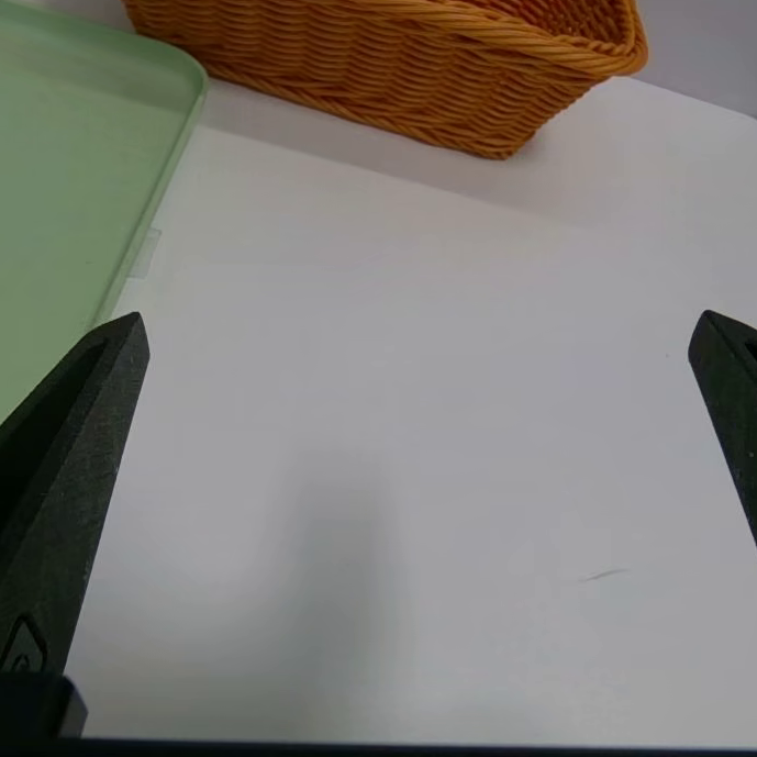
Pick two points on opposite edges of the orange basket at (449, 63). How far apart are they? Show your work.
Actual size ≈ 22.8 cm
Edges: (202, 62), (643, 62)
Size in pixels = 643 - 202 = 441 px
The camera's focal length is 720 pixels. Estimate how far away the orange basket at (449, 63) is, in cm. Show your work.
Depth = focal length × actual size / size in pixels = 720 × 22.8 / 441 = 37.2 cm
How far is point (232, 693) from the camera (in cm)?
20.6
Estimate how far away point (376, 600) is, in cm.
23.5
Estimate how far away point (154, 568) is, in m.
0.223
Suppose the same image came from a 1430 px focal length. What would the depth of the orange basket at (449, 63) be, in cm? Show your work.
Depth = focal length × actual size / size in pixels = 1430 × 22.8 / 441 = 73.9 cm
